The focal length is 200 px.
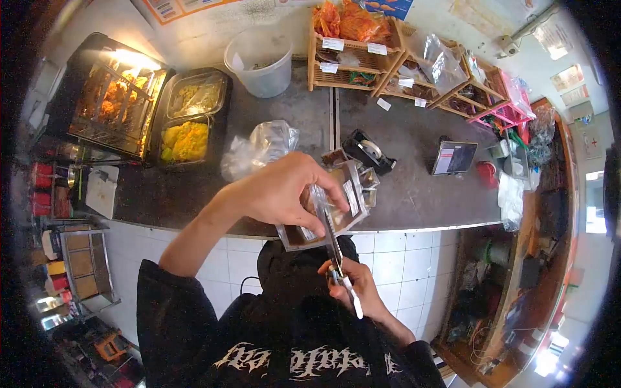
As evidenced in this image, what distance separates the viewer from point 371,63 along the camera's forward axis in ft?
1.944

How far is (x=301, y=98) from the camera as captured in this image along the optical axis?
748 mm

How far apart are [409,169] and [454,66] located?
459 mm

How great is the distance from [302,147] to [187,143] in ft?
1.582

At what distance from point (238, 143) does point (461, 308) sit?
237.3 centimetres

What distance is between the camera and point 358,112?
782 millimetres

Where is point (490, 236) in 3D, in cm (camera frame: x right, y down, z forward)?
(162.7, 40.3, 128.7)

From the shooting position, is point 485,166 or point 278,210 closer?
point 278,210

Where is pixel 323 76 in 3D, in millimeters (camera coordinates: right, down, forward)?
(33, -491, 743)

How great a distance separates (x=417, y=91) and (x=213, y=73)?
0.919m

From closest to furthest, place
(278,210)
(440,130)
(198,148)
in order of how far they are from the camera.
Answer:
1. (278,210)
2. (198,148)
3. (440,130)

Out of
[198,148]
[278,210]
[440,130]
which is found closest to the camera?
[278,210]

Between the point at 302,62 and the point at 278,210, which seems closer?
the point at 278,210

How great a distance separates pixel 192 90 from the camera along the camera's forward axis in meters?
0.715

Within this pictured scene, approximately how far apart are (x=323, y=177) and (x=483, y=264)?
2054 millimetres

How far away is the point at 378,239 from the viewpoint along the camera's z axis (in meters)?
1.553

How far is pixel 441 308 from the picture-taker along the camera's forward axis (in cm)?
148.8

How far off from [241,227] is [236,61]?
0.690 m

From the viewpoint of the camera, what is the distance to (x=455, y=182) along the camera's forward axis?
0.763 meters

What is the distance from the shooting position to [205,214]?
0.668ft

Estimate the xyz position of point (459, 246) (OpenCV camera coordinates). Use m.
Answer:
(1.329, 0.497, 1.448)

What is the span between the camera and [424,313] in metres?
1.533
